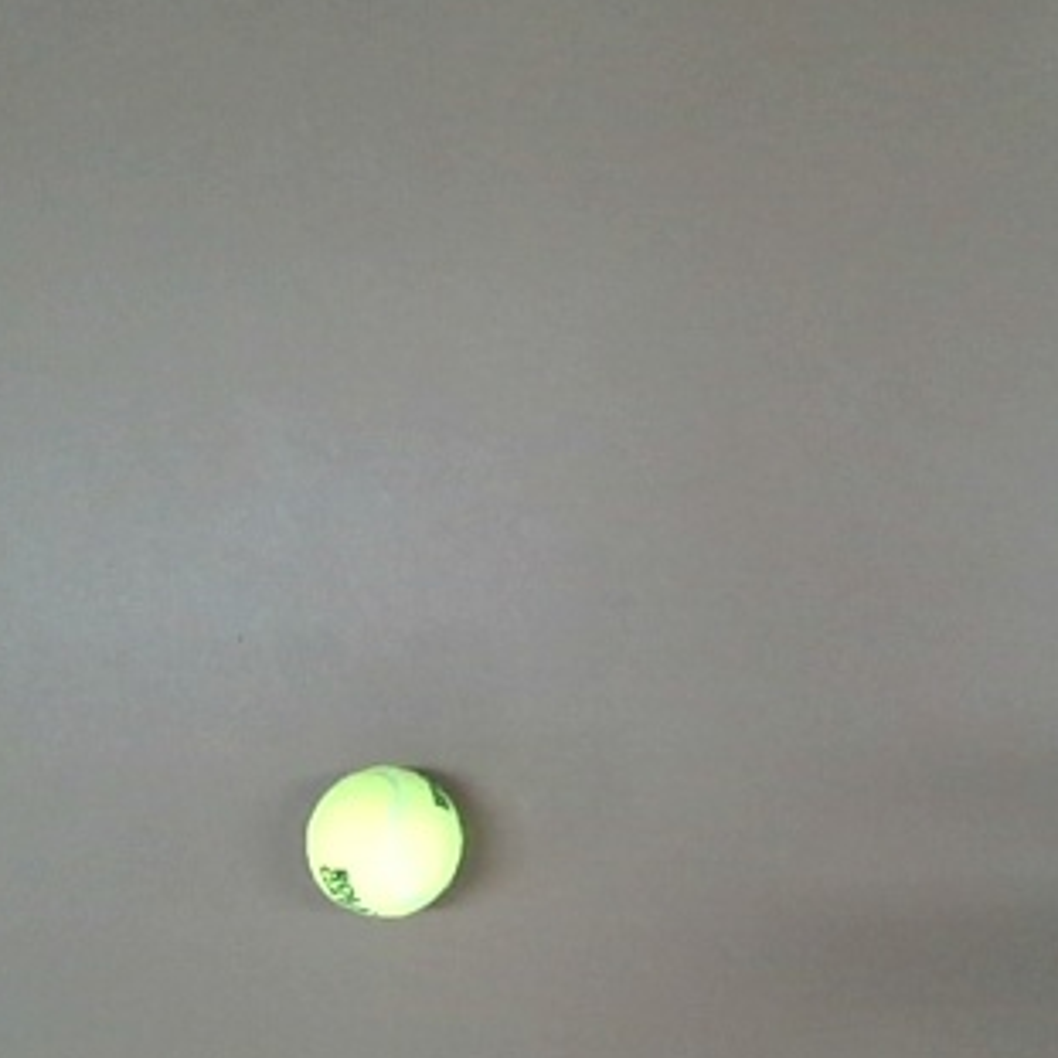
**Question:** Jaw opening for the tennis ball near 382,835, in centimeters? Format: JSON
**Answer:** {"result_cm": 6.6}

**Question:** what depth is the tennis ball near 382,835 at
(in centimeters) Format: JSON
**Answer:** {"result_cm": 56.9}

